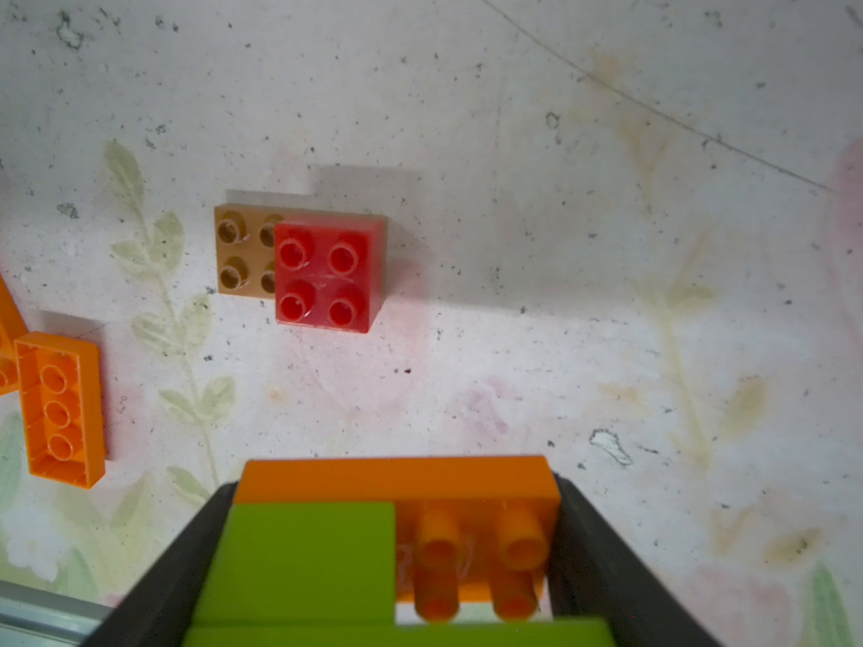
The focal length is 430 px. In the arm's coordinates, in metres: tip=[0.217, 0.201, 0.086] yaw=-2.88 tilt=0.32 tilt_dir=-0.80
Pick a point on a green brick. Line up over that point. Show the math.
Green brick: at (303, 561)
Spot straight below the gripper: (392, 506)
Offset right in the image ≈ -0.012 m
Offset up in the image ≈ 0.007 m (as if seen from straight overhead; perspective puts the point's pixel below the landing spot)
Image right, in the arm's axes = (cos(yaw), sin(yaw)) = (cos(-2.88), sin(-2.88)) = (-0.966, -0.259)
Image up, in the arm's axes = (-sin(yaw), cos(yaw)) = (0.259, -0.966)
Move = offset right × image right + offset up × image up = -0.012 × (-0.966, -0.259) + 0.007 × (0.259, -0.966) = (0.013, -0.004) m
New position = tip + move = (0.217, 0.201) + (0.013, -0.004) = (0.230, 0.197) m
Length of the move = √(0.013² + (-0.004)²) = 0.014 m
Already lined up (within 0.02 m)? 0.014 < 0.02, so yes
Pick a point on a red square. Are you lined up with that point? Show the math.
Red square: at (329, 248)
Spot straight below the gripper: (392, 506)
Offset right in the image ≈ -0.027 m
Offset up in the image ≈ 0.047 m
Image right, in the arm's axes = (cos(yaw), sin(yaw)) = (cos(-2.88), sin(-2.88)) = (-0.966, -0.259)
Image up, in the arm's axes = (-sin(yaw), cos(yaw)) = (0.259, -0.966)
Move = offset right × image right + offset up × image up = -0.027 × (-0.966, -0.259) + 0.047 × (0.259, -0.966) = (0.038, -0.038) m
New position = tip + move = (0.217, 0.201) + (0.038, -0.038) = (0.255, 0.163) m
Length of the move = √(0.038² + (-0.038)²) = 0.054 m
Lined up (within 0.02 m)? 0.054 ≥ 0.02, so no
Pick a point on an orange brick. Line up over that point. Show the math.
Orange brick: at (59, 362)
Spot straight below the gripper: (392, 506)
Offset right in the image ≈ -0.155 m
Offset up in the image ≈ -0.007 m (as if seen from straight overhead; perspective puts the point's pixel above the landing spot)
Image right, in the arm's axes = (cos(yaw), sin(yaw)) = (cos(-2.88), sin(-2.88)) = (-0.966, -0.259)
Image up, in the arm's axes = (-sin(yaw), cos(yaw)) = (0.259, -0.966)
Move = offset right × image right + offset up × image up = -0.155 × (-0.966, -0.259) + (-0.007) × (0.259, -0.966) = (0.148, 0.047) m
New position = tip + move = (0.217, 0.201) + (0.148, 0.047) = (0.365, 0.248) m
Length of the move = √(0.148² + 0.047²) = 0.155 m
Already lined up (within 0.02 m)? 0.155 ≥ 0.02, so no
